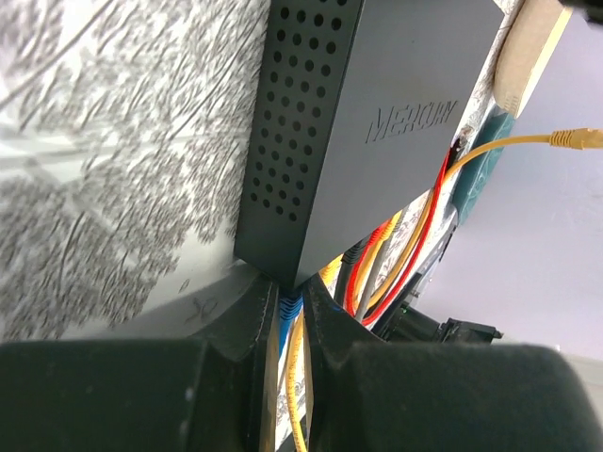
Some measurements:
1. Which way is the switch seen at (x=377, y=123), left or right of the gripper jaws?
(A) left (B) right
(B) right
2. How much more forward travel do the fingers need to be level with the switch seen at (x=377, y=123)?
0.8 inches
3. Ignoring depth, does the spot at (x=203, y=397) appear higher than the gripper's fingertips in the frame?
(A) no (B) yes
(A) no
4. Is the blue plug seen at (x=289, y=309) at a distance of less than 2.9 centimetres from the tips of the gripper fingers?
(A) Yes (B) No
(A) Yes
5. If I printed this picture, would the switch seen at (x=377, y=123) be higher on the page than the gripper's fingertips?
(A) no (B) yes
(B) yes
